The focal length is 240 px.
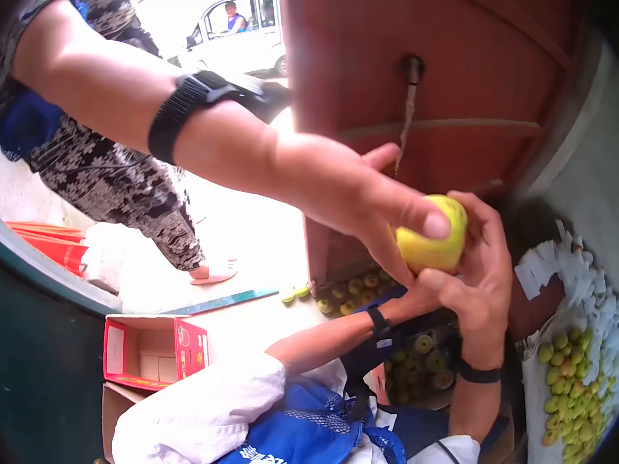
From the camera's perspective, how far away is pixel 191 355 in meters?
0.685

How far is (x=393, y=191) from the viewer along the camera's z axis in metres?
0.121

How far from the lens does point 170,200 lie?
1.613 feet

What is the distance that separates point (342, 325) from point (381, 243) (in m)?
0.267

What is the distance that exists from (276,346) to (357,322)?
0.483ft

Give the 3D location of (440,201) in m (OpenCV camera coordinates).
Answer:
(0.106, -0.025, 0.170)

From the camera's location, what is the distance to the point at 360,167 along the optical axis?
12.5 centimetres

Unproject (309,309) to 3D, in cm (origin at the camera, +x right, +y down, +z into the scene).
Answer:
(0.1, 31.8, 93.5)

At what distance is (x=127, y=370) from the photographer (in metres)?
0.676

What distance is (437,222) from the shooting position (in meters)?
0.114

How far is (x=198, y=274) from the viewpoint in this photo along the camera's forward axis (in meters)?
0.961

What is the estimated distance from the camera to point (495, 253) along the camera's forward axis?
0.160 meters

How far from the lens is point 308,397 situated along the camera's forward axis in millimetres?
330

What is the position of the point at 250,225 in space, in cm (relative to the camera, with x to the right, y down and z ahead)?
(-28.8, -3.4, 113.6)
